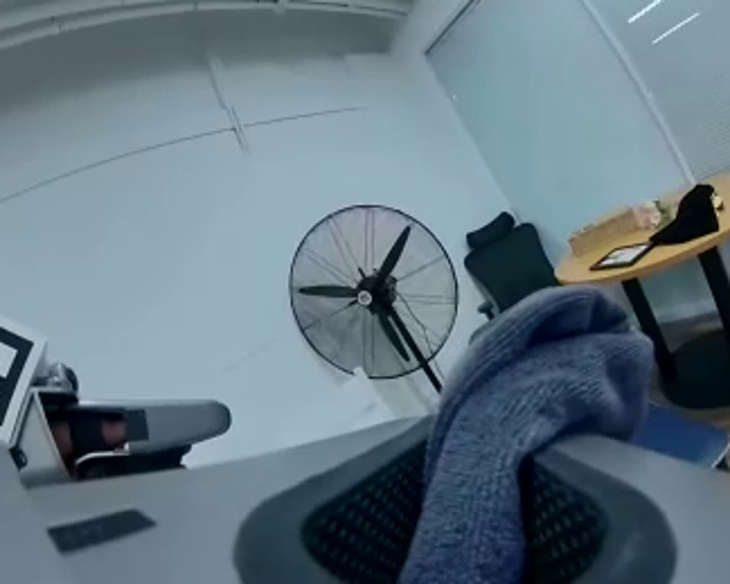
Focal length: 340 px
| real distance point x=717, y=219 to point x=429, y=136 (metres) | 1.90 |
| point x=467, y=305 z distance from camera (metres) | 2.05 |
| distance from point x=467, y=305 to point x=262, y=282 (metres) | 1.18 |
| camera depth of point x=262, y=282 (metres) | 1.59 |
